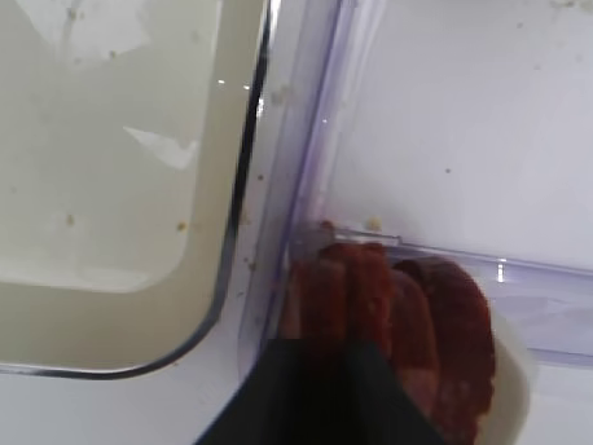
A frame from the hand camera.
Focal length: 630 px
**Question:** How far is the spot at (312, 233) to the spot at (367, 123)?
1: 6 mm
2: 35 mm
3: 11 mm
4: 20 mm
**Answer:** 2

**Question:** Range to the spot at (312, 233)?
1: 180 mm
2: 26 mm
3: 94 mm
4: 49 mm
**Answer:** 1

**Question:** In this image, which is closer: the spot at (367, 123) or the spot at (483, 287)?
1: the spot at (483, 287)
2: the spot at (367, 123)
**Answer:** 2

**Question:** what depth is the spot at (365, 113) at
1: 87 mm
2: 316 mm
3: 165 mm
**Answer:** 3

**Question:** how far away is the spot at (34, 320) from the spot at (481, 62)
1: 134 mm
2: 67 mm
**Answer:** 1

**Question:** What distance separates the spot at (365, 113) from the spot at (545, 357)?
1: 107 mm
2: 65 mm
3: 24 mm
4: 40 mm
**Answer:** 1

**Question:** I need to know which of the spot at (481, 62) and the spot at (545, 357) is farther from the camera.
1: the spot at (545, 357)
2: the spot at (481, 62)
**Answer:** 1

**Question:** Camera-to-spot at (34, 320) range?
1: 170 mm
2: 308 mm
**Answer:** 1

